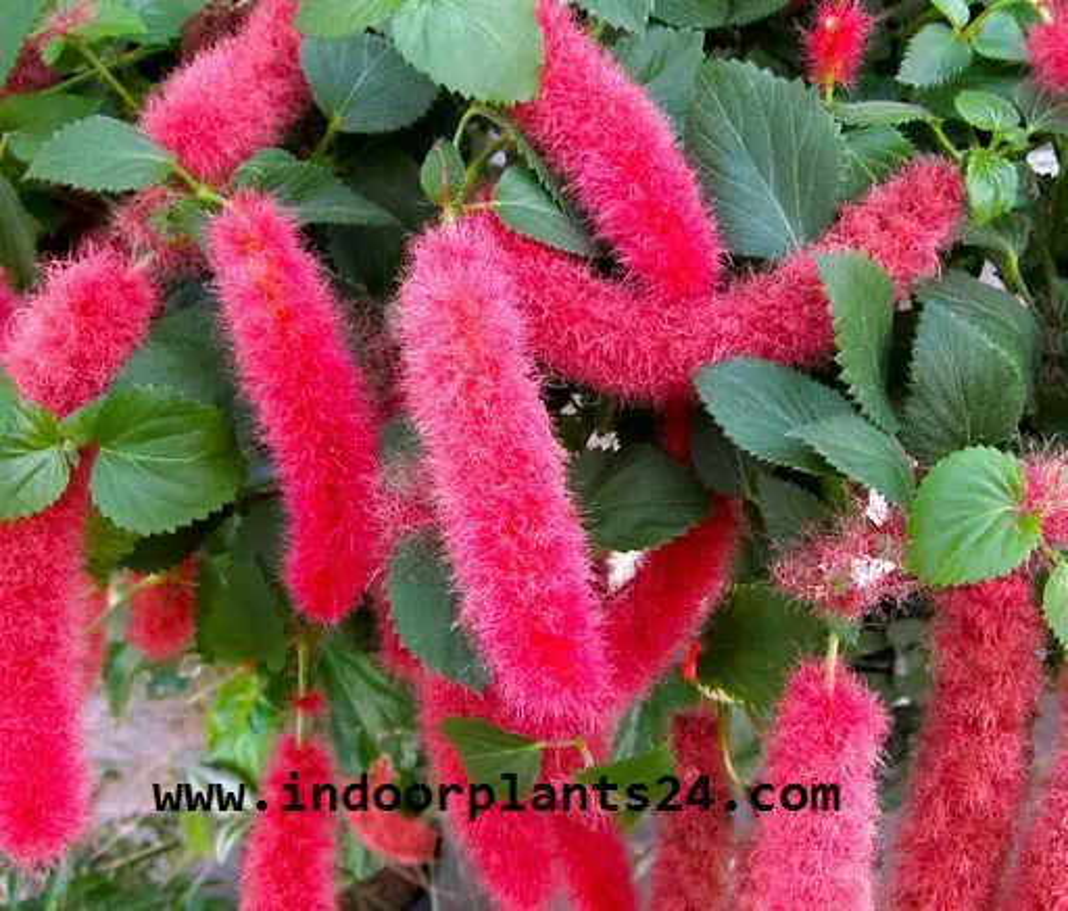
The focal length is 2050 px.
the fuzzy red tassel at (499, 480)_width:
2.2 cm.
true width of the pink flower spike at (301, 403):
2.0 cm.
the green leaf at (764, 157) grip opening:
2.8 cm.
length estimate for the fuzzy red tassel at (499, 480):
8.6 cm.
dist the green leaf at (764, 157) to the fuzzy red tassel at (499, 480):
10.1 cm.
